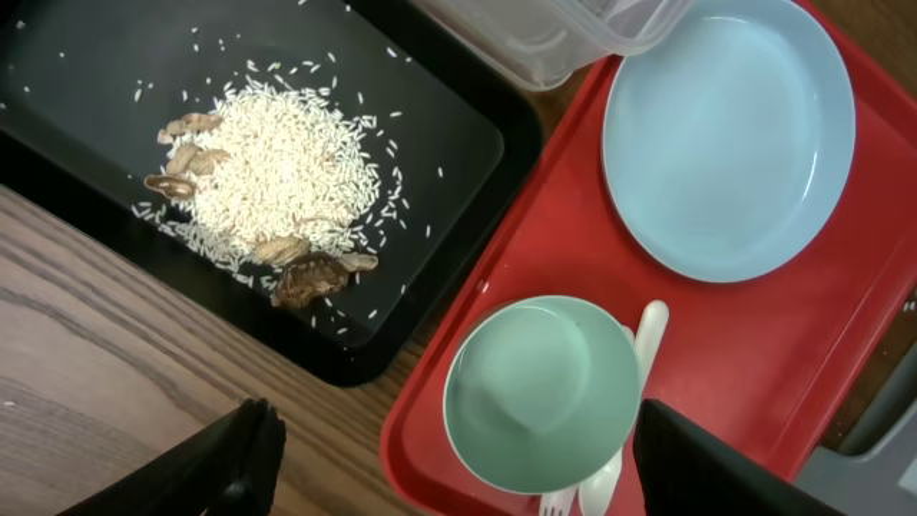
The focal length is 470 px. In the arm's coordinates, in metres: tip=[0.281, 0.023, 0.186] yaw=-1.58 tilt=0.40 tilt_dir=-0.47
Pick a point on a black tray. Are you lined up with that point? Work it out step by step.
Black tray: at (446, 129)
Spot straight below the gripper: (399, 282)
Error right in the picture ≈ 0.028 m
Error up in the picture ≈ 0.092 m
Picture right, in the arm's axes = (cos(yaw), sin(yaw)) = (cos(-1.58), sin(-1.58)) = (-0.009, -1.000)
Picture up, in the arm's axes = (-sin(yaw), cos(yaw)) = (1.000, -0.009)
Move = error right × picture right + error up × picture up = 0.028 × (-0.009, -1.000) + 0.092 × (1.000, -0.009) = (0.092, -0.029) m
Target = tip + move = (0.281, 0.023) + (0.092, -0.029) = (0.373, -0.006) m
Length of the move = √(0.092² + (-0.029)²) = 0.096 m
Lined up (within 0.02 m)? 0.096 ≥ 0.02, so no
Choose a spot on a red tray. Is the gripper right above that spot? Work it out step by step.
Red tray: at (860, 330)
Spot straight below the gripper: (399, 282)
Error right in the picture ≈ 0.350 m
Error up in the picture ≈ -0.044 m
Picture right, in the arm's axes = (cos(yaw), sin(yaw)) = (cos(-1.58), sin(-1.58)) = (-0.009, -1.000)
Picture up, in the arm's axes = (-sin(yaw), cos(yaw)) = (1.000, -0.009)
Move = error right × picture right + error up × picture up = 0.350 × (-0.009, -1.000) + (-0.044) × (1.000, -0.009) = (-0.047, -0.350) m
Target = tip + move = (0.281, 0.023) + (-0.047, -0.350) = (0.234, -0.327) m
Length of the move = √((-0.047)² + (-0.350)²) = 0.353 m
Lined up (within 0.02 m)? 0.353 ≥ 0.02, so no
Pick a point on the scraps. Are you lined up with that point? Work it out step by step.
Scraps: at (272, 181)
Spot straight below the gripper: (399, 282)
Error right in the picture ≈ -0.072 m
Error up in the picture ≈ 0.059 m
Picture right, in the arm's axes = (cos(yaw), sin(yaw)) = (cos(-1.58), sin(-1.58)) = (-0.009, -1.000)
Picture up, in the arm's axes = (-sin(yaw), cos(yaw)) = (1.000, -0.009)
Move = error right × picture right + error up × picture up = -0.072 × (-0.009, -1.000) + 0.059 × (1.000, -0.009) = (0.060, 0.071) m
Target = tip + move = (0.281, 0.023) + (0.060, 0.071) = (0.341, 0.094) m
Length of the move = √(0.060² + 0.071²) = 0.093 m
Lined up (within 0.02 m)? 0.093 ≥ 0.02, so no
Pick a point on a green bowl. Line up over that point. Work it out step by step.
Green bowl: at (542, 394)
Spot straight below the gripper: (399, 282)
Error right in the picture ≈ 0.095 m
Error up in the picture ≈ -0.078 m
Picture right, in the arm's axes = (cos(yaw), sin(yaw)) = (cos(-1.58), sin(-1.58)) = (-0.009, -1.000)
Picture up, in the arm's axes = (-sin(yaw), cos(yaw)) = (1.000, -0.009)
Move = error right × picture right + error up × picture up = 0.095 × (-0.009, -1.000) + (-0.078) × (1.000, -0.009) = (-0.079, -0.094) m
Target = tip + move = (0.281, 0.023) + (-0.079, -0.094) = (0.202, -0.071) m
Length of the move = √((-0.079)² + (-0.094)²) = 0.123 m
Lined up before moving (within 0.02 m)? 0.123 ≥ 0.02, so no
